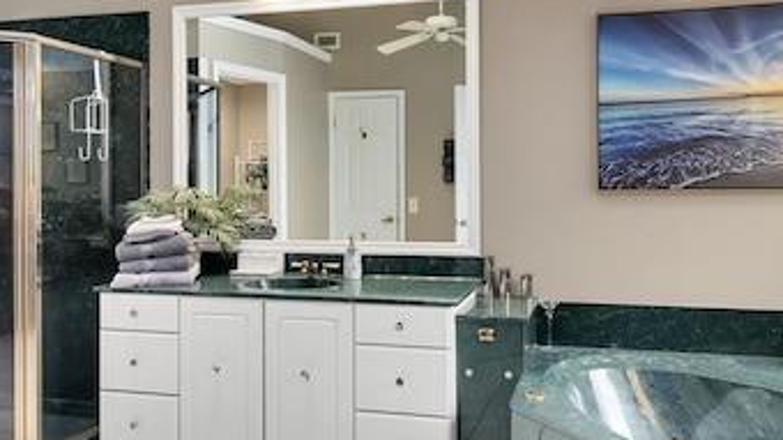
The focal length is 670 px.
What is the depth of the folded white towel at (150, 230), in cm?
298.6
